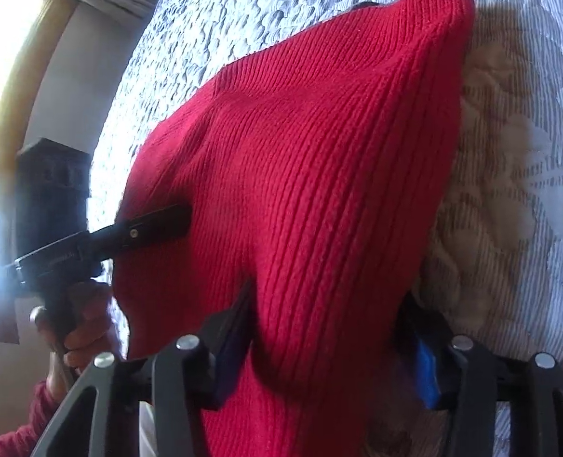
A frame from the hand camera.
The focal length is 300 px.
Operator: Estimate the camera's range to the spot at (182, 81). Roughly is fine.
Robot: 0.32 meters.
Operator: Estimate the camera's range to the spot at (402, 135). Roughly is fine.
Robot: 0.09 meters.
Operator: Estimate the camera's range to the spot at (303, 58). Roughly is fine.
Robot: 0.14 meters.
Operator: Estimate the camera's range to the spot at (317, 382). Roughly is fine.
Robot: 0.09 meters.
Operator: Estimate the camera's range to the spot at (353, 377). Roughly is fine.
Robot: 0.09 meters.
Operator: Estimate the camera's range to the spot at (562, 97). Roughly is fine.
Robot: 0.07 meters.
